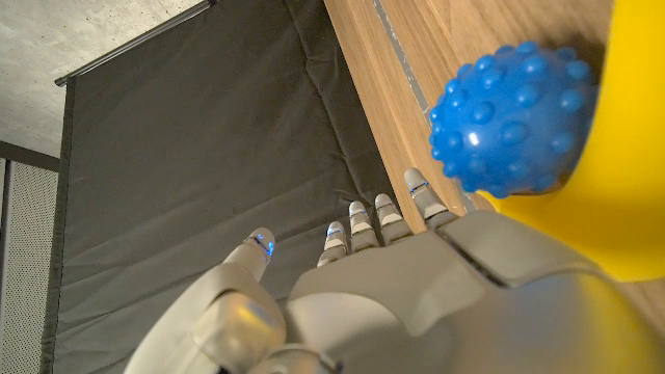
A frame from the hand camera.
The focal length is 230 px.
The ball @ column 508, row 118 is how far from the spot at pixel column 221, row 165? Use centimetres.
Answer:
58.6 centimetres
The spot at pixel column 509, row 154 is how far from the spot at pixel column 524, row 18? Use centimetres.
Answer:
7.7 centimetres
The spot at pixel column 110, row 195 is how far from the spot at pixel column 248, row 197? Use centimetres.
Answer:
39.8 centimetres
